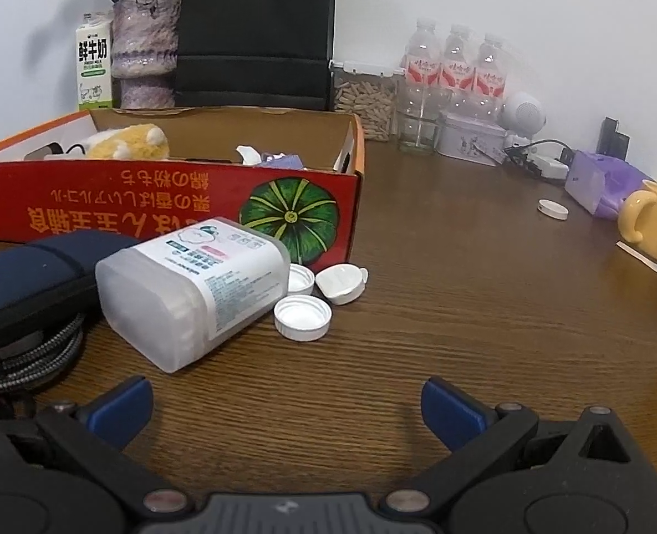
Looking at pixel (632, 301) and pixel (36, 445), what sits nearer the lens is pixel (36, 445).
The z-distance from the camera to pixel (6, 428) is 66 mm.
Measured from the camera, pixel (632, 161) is 693 mm away.
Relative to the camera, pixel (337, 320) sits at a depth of 232 mm.
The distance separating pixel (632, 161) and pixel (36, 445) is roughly 998 mm.
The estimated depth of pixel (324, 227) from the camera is 245 mm.
